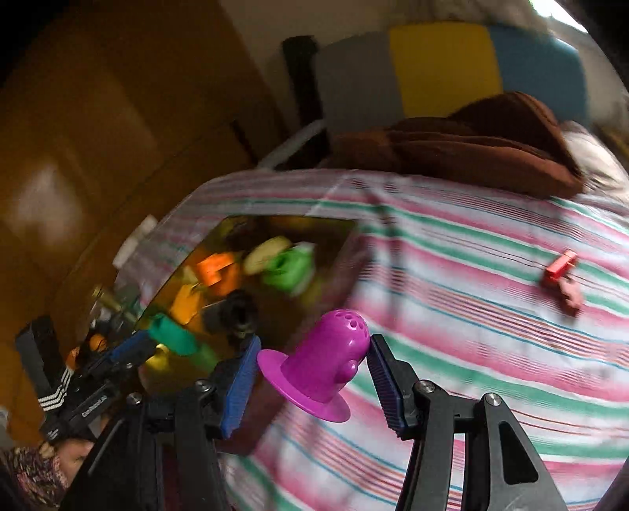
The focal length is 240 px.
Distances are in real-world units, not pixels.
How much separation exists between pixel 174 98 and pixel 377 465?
53.96 inches

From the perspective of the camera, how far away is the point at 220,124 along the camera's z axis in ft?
3.364

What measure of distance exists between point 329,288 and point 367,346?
0.118 metres

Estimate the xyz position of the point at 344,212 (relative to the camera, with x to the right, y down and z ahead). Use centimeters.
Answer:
(4.9, -9.5, 36.1)

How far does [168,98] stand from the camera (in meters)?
0.752

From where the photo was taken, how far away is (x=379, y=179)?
1.295 feet

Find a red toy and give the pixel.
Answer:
(562, 277)

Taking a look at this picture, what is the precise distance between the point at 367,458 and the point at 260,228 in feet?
1.114

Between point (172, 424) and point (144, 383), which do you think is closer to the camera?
point (172, 424)

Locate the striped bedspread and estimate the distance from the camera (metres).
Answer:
(471, 314), 0.195 metres

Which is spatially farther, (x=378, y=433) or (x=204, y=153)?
(x=204, y=153)

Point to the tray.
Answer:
(334, 244)

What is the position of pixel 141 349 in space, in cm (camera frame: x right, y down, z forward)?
(-16.8, 7.3, 18.5)

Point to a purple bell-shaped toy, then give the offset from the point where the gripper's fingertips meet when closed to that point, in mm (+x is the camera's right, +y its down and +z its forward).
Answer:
(324,370), offset (4, 6, -26)

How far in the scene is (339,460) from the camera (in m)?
0.151

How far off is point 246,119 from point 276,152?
59.8 centimetres

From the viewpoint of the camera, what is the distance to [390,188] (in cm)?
36.4

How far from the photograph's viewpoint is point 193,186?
1017mm

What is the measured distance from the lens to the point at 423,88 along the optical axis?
0.587 m

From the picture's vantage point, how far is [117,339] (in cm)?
40.2

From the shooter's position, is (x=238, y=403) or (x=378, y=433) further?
(x=378, y=433)
